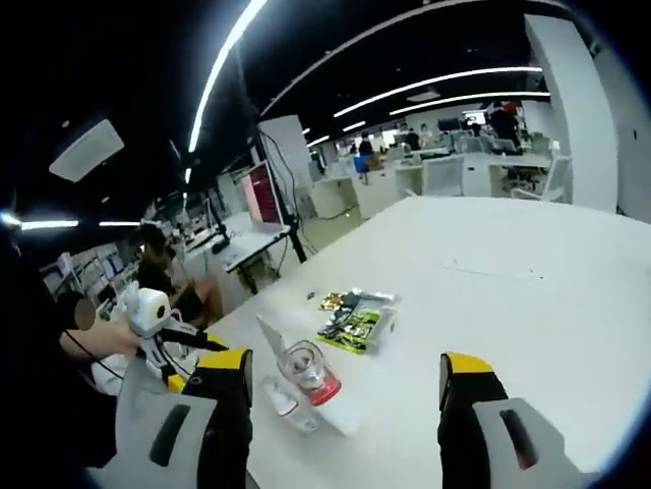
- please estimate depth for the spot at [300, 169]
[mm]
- 4278mm
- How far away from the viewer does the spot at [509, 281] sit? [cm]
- 35cm
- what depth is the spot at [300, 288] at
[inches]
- 24in
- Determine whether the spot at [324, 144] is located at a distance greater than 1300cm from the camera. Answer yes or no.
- no
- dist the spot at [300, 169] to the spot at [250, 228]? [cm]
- 379cm
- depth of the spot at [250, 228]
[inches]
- 36in
